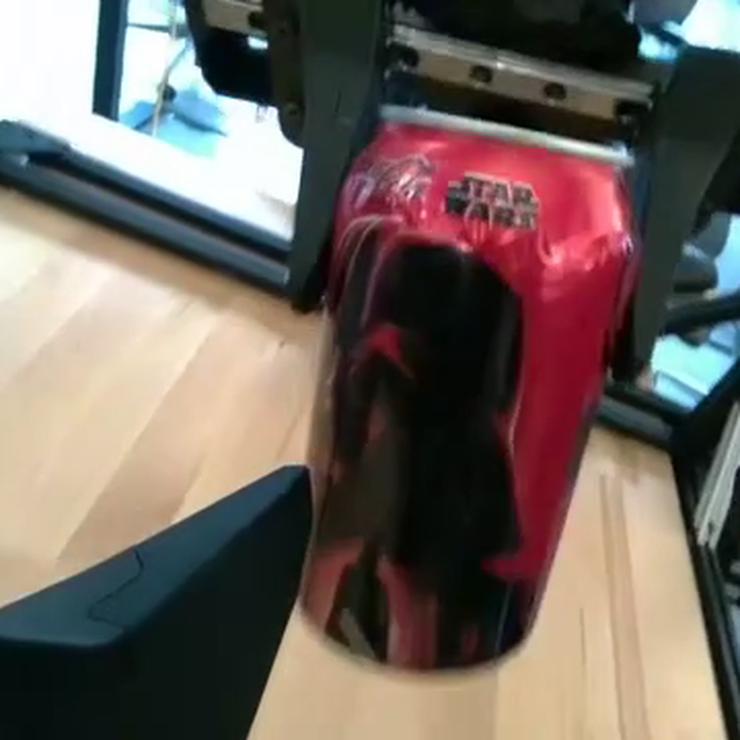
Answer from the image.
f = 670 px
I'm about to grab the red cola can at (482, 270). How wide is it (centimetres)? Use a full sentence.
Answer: For the red cola can at (482, 270), the width is 5 centimetres.
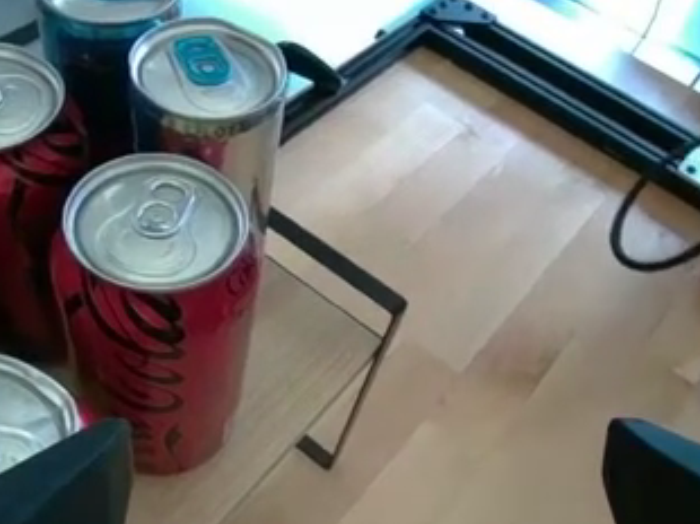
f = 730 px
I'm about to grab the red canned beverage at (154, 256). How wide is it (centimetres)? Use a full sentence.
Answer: For the red canned beverage at (154, 256), the width is 6 centimetres.
